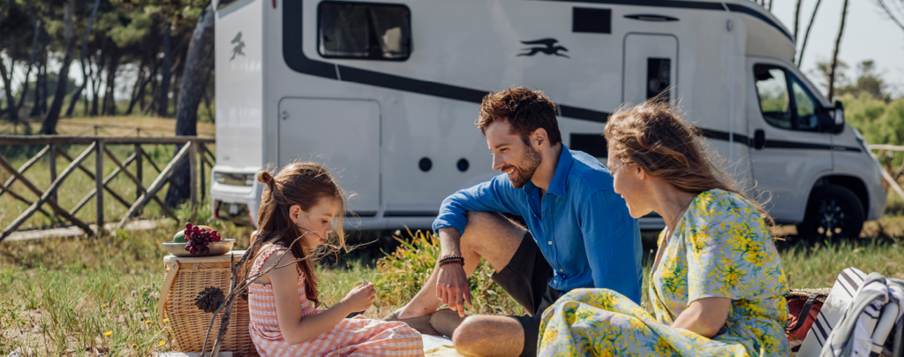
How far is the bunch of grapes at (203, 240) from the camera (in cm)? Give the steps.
Edges: (184, 238), (221, 238)
Physical size: about 14.9 cm
Size in pixels = 221 - 184 = 37 px
Focal length: about 650 px
Depth = focal length * physical size / size in pixels = 650 * 14.9 / 37 = 261.8 cm
